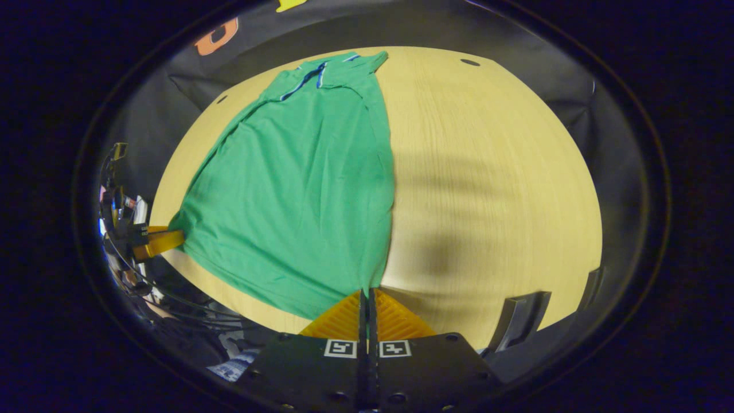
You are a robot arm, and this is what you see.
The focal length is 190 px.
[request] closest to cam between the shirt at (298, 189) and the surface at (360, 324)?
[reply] The closer one is the surface at (360, 324).
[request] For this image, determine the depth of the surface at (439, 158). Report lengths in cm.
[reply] Roughly 17.6 cm from the viewpoint.
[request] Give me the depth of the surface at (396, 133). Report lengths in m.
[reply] 0.194 m or so.
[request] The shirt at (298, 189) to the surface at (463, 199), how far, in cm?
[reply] Estimated: 16.5 cm.
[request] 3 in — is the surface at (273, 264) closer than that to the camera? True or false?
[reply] false
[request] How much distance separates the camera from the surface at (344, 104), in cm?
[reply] It's 22.2 cm away.
